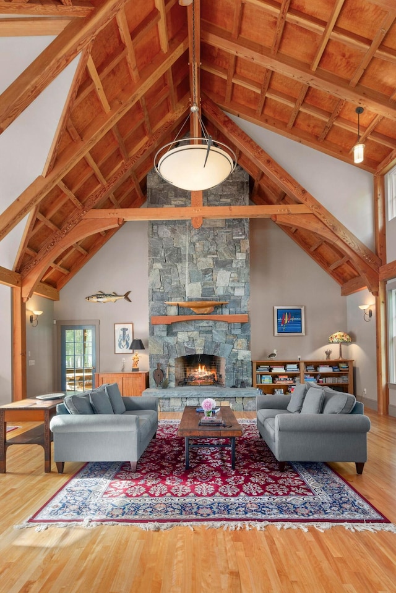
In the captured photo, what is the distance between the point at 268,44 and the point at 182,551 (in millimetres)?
6242

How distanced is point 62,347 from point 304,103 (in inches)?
307

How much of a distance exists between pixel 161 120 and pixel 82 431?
6101 millimetres

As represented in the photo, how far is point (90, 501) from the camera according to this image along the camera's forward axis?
377 cm

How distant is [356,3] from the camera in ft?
15.4

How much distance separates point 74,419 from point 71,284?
6.48 meters

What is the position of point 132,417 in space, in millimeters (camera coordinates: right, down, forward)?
(-711, 1318, 4469)

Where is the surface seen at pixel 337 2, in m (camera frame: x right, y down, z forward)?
(1.60, -3.37, 4.70)

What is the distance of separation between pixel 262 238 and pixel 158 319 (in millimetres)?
3500

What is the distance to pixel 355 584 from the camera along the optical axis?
2514mm

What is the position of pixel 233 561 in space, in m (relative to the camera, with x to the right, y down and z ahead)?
(0.24, 1.79, 2.77)

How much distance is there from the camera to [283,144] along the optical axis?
7633mm

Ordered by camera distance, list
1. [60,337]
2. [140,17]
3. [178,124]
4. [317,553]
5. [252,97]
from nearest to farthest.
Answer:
1. [317,553]
2. [140,17]
3. [252,97]
4. [178,124]
5. [60,337]

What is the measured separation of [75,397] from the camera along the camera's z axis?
4.71 meters

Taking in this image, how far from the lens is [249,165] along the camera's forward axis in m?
9.00

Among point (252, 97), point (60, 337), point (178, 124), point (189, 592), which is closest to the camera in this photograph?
point (189, 592)

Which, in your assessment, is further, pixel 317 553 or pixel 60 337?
pixel 60 337

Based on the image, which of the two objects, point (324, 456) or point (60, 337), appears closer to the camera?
point (324, 456)

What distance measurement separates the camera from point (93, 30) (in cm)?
433

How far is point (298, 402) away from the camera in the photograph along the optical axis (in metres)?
5.46

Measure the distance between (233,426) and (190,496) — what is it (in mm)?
1073

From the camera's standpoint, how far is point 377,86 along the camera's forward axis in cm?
566

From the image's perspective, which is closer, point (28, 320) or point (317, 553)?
point (317, 553)
